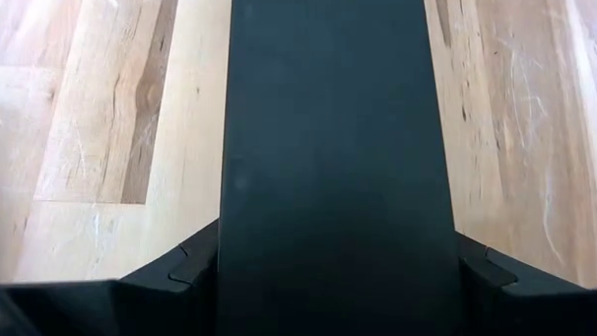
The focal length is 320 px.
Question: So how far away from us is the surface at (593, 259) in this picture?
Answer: 0.111 m

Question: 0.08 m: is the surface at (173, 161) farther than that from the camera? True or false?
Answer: true

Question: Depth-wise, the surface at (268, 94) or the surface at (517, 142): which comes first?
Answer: the surface at (268, 94)

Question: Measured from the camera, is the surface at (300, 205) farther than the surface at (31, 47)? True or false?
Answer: false

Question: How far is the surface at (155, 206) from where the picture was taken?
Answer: 0.118 m

